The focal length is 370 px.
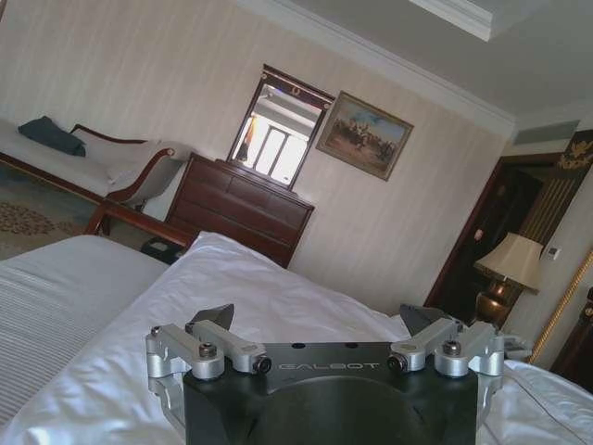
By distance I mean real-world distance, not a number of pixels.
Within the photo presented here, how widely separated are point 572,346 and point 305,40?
3.174 m

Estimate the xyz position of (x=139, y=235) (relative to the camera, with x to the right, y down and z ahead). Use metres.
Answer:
(-1.419, 0.057, 3.241)

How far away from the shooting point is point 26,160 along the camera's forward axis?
2.787m

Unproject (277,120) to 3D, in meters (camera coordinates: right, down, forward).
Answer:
(-0.205, -1.031, 3.502)

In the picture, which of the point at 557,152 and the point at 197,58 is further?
the point at 197,58

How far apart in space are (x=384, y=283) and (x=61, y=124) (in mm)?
3528

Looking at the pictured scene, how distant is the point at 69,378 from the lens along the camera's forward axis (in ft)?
1.926

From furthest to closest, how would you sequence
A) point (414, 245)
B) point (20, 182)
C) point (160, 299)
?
1. point (414, 245)
2. point (20, 182)
3. point (160, 299)

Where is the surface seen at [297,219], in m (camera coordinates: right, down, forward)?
(-0.009, -0.082, 3.236)

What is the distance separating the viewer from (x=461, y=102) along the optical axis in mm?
3597

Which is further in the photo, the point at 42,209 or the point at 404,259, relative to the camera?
the point at 404,259

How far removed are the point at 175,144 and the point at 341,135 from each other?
1.574m

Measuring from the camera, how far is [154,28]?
3344mm

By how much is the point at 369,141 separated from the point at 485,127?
119.3cm

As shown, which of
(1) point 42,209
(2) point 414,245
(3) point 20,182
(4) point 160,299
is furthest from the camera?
(2) point 414,245

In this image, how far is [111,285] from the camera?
125.9 centimetres

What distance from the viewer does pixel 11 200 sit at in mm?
2659

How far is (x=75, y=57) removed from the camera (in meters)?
3.343

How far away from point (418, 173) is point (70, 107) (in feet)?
11.201

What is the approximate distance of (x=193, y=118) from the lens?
349.0 centimetres

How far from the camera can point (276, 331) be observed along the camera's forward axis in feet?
3.426

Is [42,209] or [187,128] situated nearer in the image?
[42,209]

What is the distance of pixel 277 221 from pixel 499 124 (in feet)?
8.028
